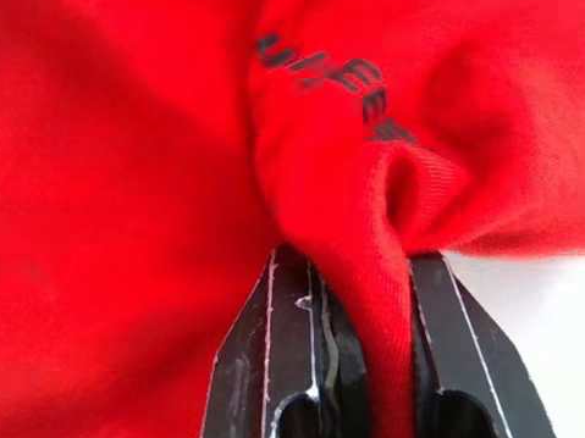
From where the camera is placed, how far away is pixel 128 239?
96mm

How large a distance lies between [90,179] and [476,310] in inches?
2.90

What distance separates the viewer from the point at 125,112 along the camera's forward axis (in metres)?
0.093

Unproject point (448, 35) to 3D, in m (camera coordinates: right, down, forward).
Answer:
(0.031, -0.037, 0.093)

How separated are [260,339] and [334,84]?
4.9 cm

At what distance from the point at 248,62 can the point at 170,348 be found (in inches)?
2.36

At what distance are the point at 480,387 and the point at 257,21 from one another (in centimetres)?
8.1

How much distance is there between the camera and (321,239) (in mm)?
68

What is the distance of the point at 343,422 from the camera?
6.3cm

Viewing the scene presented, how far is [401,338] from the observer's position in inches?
2.50

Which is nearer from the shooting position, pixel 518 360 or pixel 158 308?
pixel 518 360

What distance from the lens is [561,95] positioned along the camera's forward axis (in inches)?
3.42

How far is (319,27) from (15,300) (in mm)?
81

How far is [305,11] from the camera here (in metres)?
0.098

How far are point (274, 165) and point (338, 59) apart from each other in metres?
0.026

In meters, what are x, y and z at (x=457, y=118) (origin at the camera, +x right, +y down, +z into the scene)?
(0.030, -0.018, 0.085)

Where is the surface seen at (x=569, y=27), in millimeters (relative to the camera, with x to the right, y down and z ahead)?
(59, -41, 98)

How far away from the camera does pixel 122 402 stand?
9.5cm

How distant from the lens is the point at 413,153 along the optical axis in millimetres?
72

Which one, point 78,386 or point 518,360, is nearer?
point 518,360
